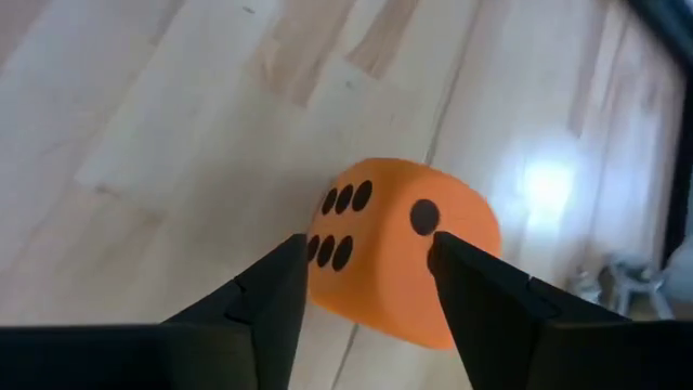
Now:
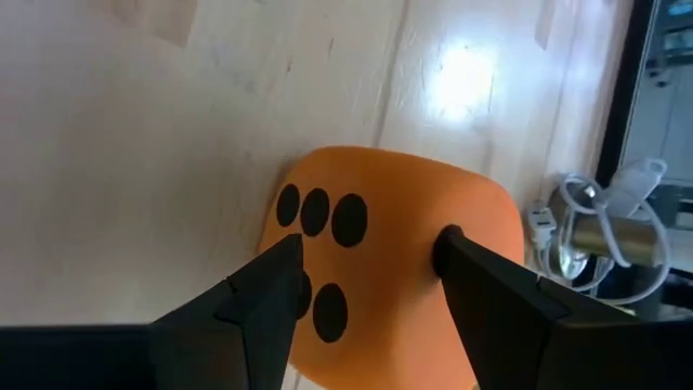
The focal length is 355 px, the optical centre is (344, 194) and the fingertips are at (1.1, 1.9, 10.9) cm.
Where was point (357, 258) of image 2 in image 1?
[363, 217]
